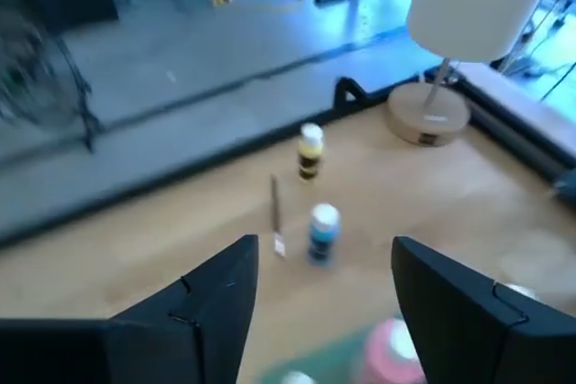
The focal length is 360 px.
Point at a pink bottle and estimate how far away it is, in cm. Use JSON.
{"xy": [390, 363], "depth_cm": 27.3}
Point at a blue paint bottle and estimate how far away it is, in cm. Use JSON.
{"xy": [326, 214], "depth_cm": 40.8}
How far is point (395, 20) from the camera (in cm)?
262.6
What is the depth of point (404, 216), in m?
0.528
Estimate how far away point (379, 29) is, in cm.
253.9
